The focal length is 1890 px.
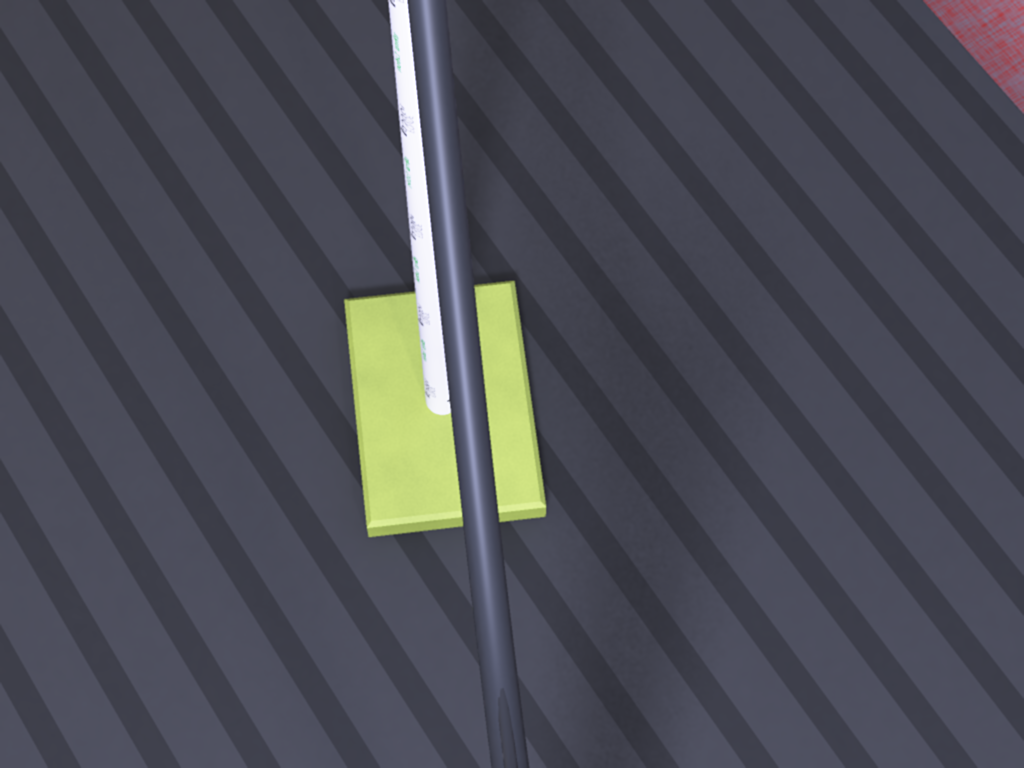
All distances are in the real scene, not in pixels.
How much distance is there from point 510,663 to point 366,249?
0.404 m

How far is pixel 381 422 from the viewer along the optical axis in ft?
2.515

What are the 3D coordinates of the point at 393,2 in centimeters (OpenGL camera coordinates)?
(-3.2, 10.4, -51.2)

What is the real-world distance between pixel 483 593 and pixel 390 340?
353 millimetres

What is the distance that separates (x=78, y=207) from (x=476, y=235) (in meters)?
0.174

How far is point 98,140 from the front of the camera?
837 millimetres

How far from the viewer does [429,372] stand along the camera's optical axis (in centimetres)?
73.3

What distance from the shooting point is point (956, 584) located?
0.756 metres

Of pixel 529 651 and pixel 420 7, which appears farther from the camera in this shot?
pixel 529 651

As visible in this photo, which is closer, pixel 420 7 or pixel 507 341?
pixel 420 7

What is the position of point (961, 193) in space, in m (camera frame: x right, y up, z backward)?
(0.197, 0.084, -0.828)

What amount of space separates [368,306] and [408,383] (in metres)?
0.039

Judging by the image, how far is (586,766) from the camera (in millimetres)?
725

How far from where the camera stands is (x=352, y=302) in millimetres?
789

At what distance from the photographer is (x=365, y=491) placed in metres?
0.756

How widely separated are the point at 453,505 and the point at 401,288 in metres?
0.108

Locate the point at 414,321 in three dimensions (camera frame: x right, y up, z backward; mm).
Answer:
(-41, 26, -785)

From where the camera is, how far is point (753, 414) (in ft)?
2.576

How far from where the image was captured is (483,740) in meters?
0.729

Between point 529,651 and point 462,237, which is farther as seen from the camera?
point 529,651

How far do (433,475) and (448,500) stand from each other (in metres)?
0.012
